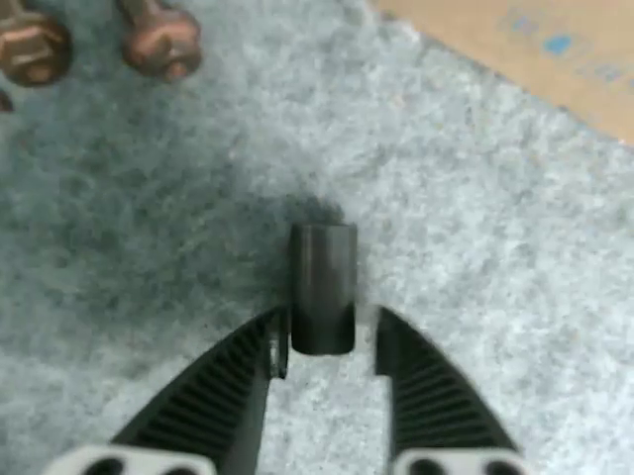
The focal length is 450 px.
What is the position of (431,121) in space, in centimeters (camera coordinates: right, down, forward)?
(2.9, -3.3, 12.7)

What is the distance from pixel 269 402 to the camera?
12.6cm

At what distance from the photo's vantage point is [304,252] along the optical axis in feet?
0.380

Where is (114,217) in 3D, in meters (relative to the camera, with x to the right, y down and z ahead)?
(-0.057, -0.005, 0.120)

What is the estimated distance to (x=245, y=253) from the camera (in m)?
0.123

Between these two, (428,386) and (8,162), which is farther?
(8,162)

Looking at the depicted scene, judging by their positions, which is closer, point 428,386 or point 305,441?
point 428,386

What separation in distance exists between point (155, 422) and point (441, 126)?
0.335ft

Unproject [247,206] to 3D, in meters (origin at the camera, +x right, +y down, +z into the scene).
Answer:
(-0.023, -0.009, 0.123)

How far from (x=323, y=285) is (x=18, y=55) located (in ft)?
0.303

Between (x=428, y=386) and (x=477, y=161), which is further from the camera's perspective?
(x=477, y=161)

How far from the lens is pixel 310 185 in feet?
0.408

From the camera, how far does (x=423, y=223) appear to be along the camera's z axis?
12.8cm

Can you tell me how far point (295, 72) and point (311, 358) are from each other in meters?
0.080

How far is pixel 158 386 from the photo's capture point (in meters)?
0.123

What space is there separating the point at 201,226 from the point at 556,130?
4.15 inches

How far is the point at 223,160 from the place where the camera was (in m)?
0.122

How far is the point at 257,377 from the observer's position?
10.1 centimetres

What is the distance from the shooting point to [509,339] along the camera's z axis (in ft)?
0.434

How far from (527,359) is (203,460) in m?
0.100

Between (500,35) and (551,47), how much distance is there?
0.040 ft
